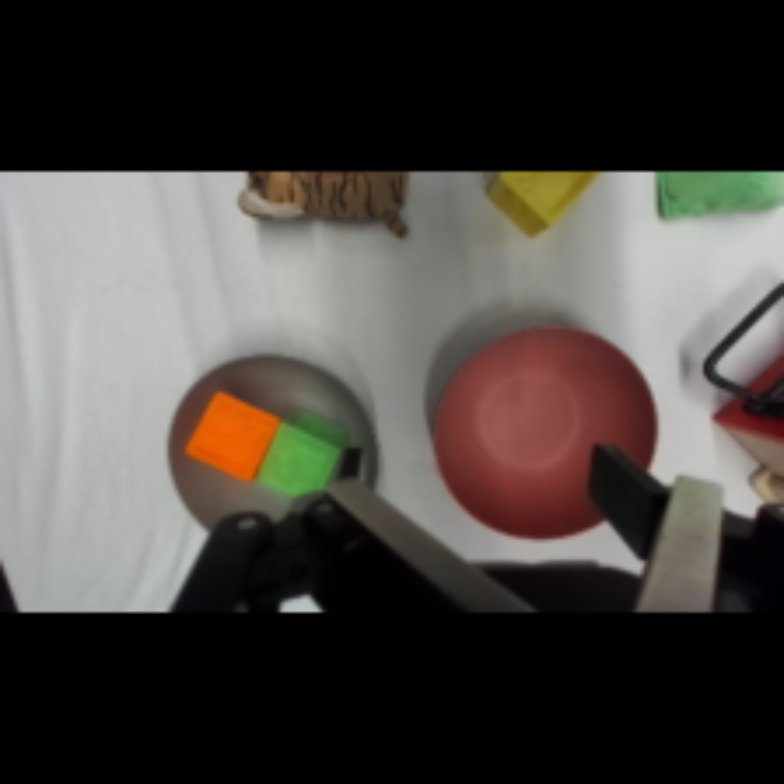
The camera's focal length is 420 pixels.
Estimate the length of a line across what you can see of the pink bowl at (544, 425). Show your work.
Physical size ≈ 17.5 cm
Edges: (467, 509), (620, 355)
Apparent size = √((620 - 467)² + (509 - 355)²) = 217 px
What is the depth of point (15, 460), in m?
0.425
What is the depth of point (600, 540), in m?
0.414
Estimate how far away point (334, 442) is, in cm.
36.3
